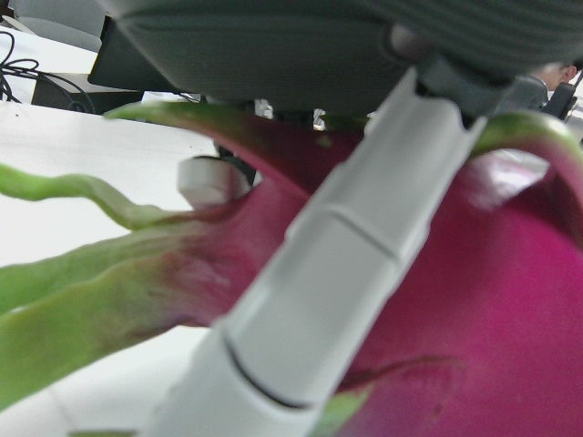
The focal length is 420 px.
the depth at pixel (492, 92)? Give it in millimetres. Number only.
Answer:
86
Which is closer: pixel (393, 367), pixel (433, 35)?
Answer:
pixel (433, 35)
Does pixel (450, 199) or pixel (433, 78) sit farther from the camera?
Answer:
pixel (450, 199)
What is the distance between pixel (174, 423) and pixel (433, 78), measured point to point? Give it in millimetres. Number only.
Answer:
91
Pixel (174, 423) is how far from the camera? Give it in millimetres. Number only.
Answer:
90
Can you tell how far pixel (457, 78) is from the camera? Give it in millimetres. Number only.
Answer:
85
